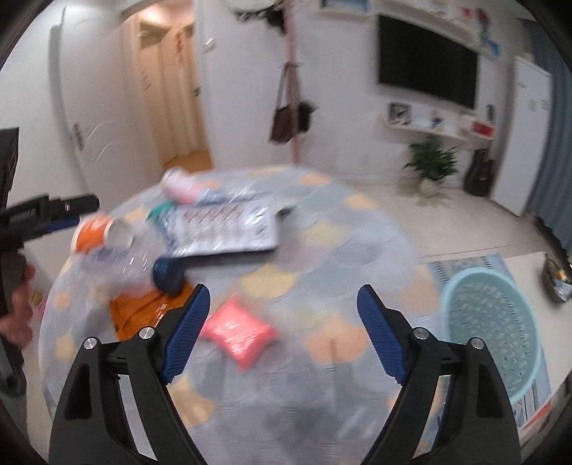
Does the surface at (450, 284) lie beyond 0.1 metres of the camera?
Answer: yes
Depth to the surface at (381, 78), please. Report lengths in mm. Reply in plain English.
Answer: The range from the camera to the surface at (381, 78) is 1190 millimetres.
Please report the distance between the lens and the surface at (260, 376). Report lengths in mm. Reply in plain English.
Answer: The estimated depth of the surface at (260, 376) from the camera is 146 millimetres.
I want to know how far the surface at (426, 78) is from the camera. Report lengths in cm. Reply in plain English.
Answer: From where the picture was taken, the surface at (426, 78) is about 112.2 centimetres away.
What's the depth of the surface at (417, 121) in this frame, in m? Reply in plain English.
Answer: The z-distance from the camera to the surface at (417, 121) is 1.420 metres.
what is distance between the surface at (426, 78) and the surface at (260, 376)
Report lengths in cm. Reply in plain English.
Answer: The real-world distance between the surface at (426, 78) and the surface at (260, 376) is approximately 197.0 centimetres.
